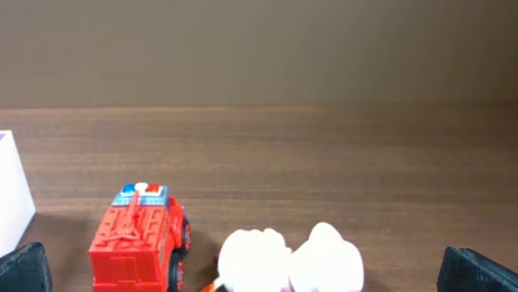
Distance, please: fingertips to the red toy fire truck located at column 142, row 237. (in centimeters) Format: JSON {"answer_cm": 20.4}
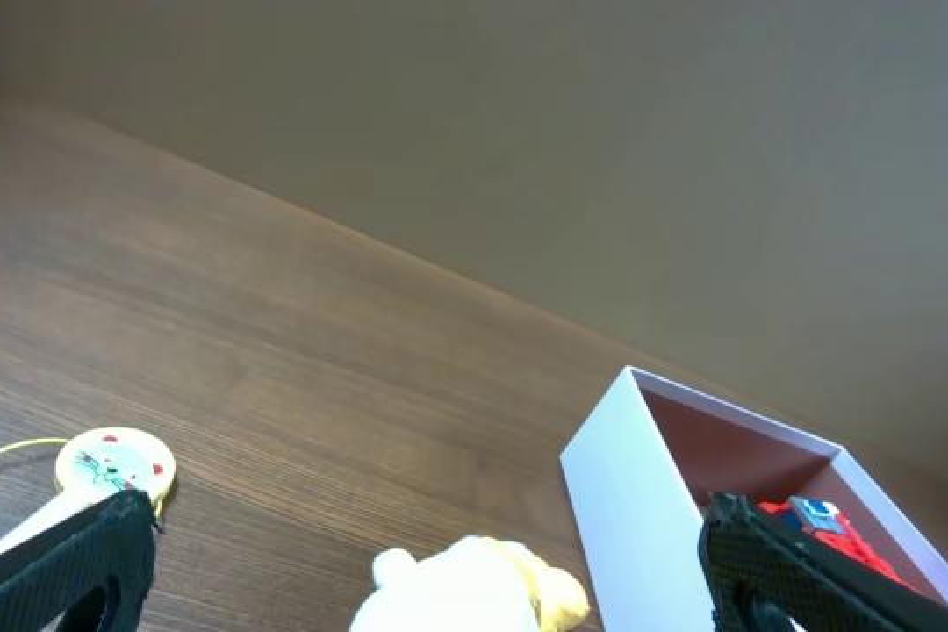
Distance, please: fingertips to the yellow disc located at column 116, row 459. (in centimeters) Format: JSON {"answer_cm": 22.7}
